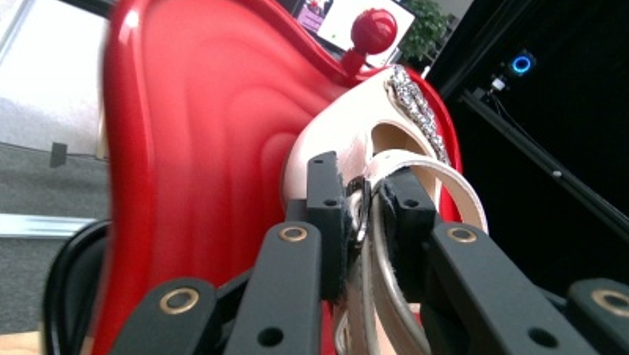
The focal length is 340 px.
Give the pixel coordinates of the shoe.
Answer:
(357,143)

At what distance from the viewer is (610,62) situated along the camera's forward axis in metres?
0.96

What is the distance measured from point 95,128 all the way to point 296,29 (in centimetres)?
169.1

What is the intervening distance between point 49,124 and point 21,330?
90.9 centimetres

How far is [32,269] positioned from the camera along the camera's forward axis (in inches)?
40.09

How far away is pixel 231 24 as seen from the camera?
0.617 ft

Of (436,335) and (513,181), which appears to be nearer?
(436,335)

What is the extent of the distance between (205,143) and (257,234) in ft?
0.17

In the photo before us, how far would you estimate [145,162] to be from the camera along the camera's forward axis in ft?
0.44

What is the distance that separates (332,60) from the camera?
9.02 inches

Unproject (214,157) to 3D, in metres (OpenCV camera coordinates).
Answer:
(-0.047, -0.009, 0.163)

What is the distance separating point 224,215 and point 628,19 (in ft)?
4.19

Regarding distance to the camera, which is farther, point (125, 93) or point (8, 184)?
point (8, 184)

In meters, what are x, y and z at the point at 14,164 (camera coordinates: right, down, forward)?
(-1.078, -0.048, 1.240)

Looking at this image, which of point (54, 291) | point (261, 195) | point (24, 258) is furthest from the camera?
point (24, 258)

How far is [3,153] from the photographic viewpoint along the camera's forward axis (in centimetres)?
124.9

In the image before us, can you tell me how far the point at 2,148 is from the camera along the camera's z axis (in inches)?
49.64

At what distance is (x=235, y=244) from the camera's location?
16.1cm
